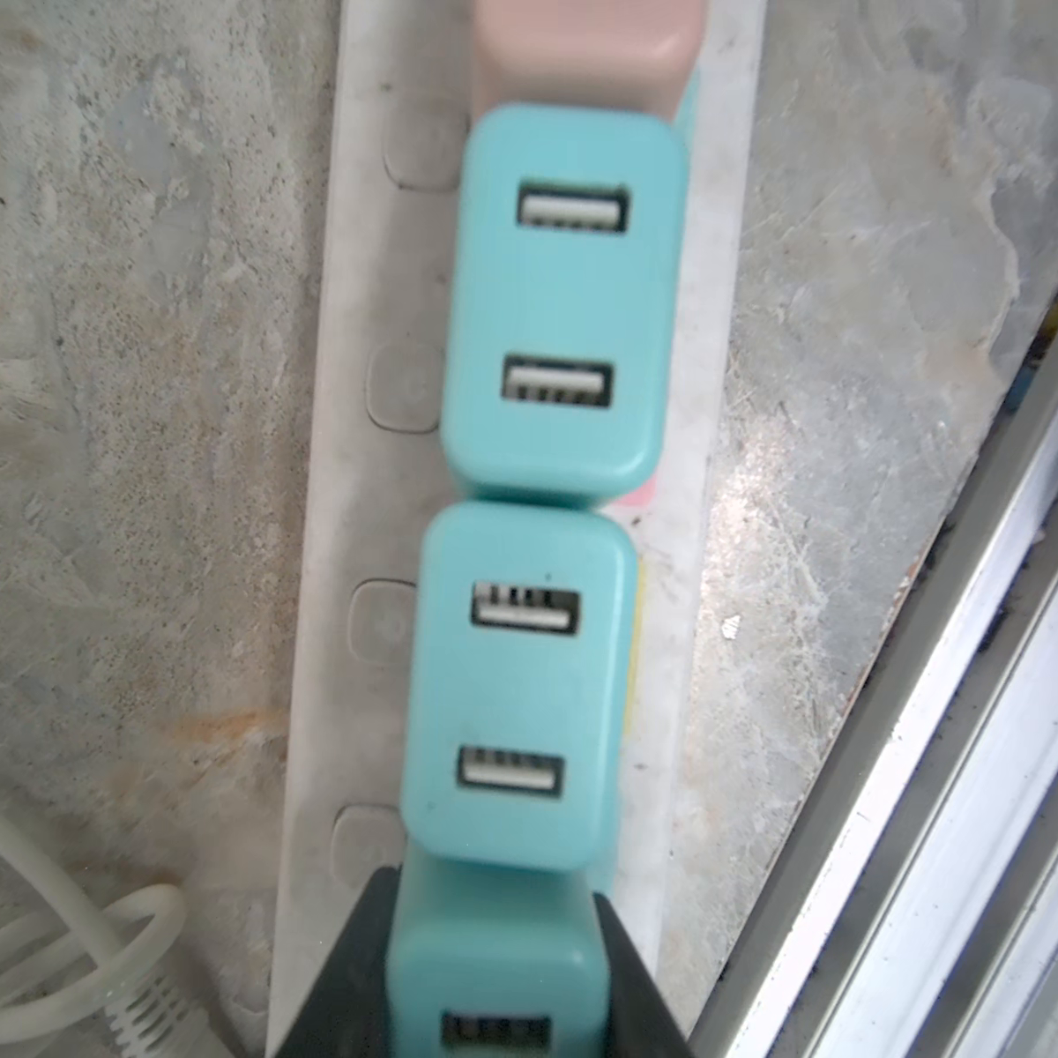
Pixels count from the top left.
Moving the blue cube socket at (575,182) over to the long white power strip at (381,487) requires a horizontal shift in the frame to the left.
the depth move for the long white power strip to reach the blue cube socket, relative to the camera, is closer
Toward the blue cube socket at (575,182), the teal plug at (498,957) needs a camera-frame move of 0 inches right, 3 inches up and 0 inches forward.
The vertical direction in the picture that takes the blue cube socket to the long white power strip is down.
